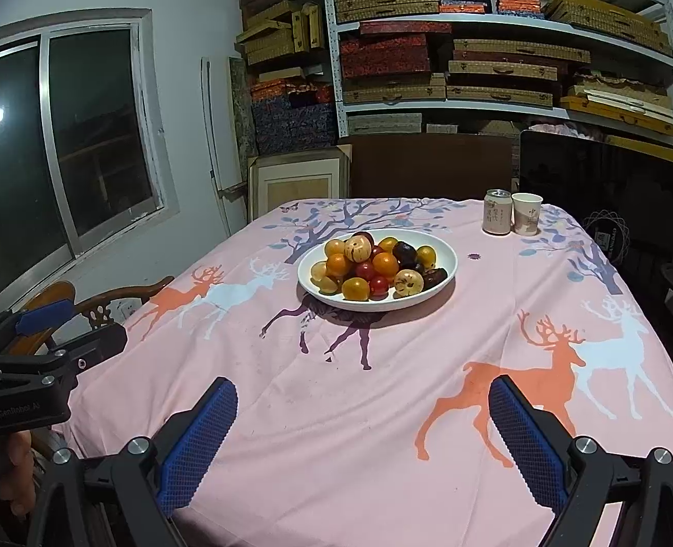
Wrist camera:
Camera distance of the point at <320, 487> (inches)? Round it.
9 in

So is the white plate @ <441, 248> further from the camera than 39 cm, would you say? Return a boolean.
true

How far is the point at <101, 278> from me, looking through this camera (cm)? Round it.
112 cm

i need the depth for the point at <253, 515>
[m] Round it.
0.19 m

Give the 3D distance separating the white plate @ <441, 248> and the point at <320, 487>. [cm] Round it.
42 cm

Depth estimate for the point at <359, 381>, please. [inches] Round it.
13 in

